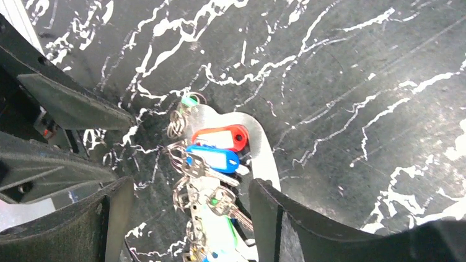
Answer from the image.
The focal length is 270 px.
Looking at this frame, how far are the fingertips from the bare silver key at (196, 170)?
8.7 cm.
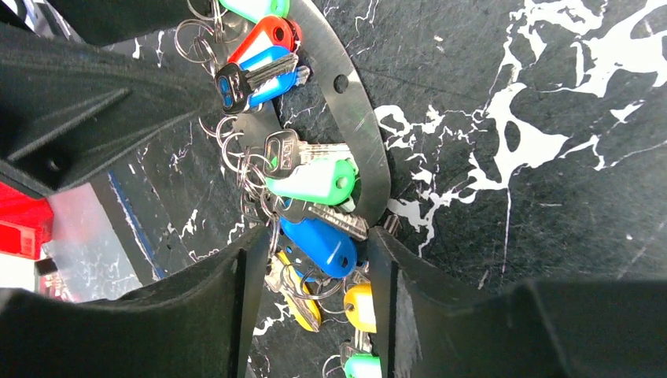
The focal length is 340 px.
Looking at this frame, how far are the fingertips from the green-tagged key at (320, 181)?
2.4 cm.
